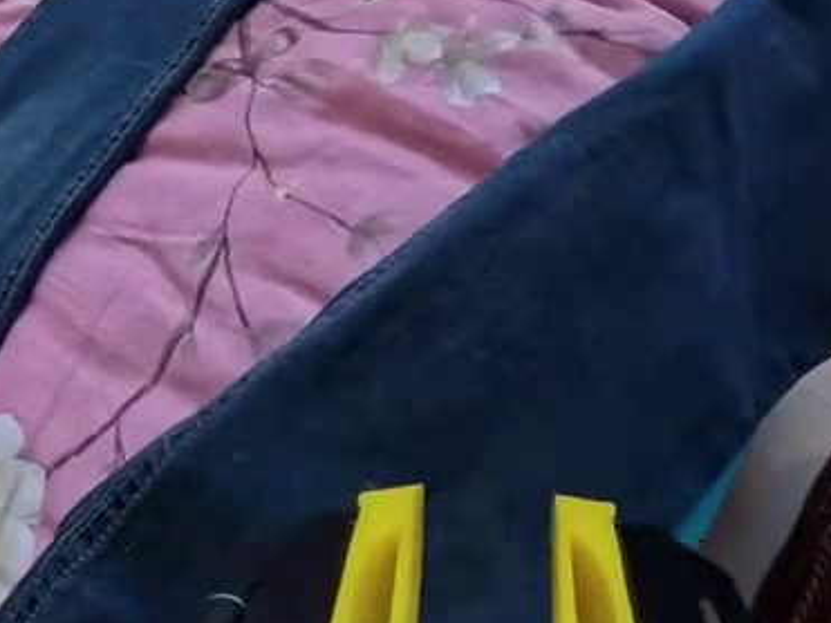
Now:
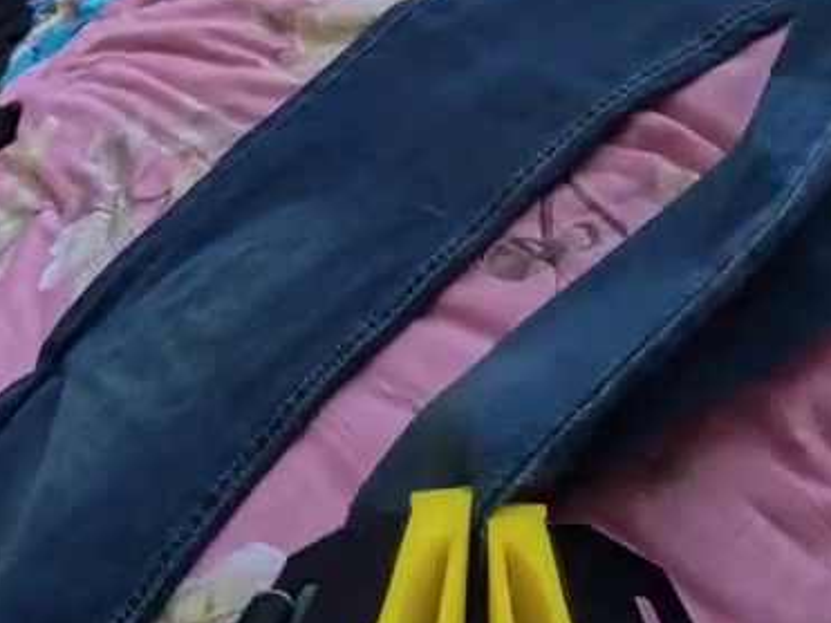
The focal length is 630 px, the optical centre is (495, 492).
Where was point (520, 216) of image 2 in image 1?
[219, 41]
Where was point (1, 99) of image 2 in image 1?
out of view
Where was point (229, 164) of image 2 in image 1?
out of view
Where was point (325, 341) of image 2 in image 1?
[45, 207]
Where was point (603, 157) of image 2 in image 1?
out of view
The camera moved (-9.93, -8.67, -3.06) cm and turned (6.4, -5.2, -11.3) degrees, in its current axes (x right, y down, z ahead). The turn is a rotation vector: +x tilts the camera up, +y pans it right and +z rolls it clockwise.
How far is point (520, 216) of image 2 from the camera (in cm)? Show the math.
Same point in image 1: (219, 41)
Lens distortion: too large to triangulate
Depth ~ 36.9 cm
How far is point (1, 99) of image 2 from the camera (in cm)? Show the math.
Same point in image 1: out of view, so can't triangulate
Depth ~ 53.6 cm
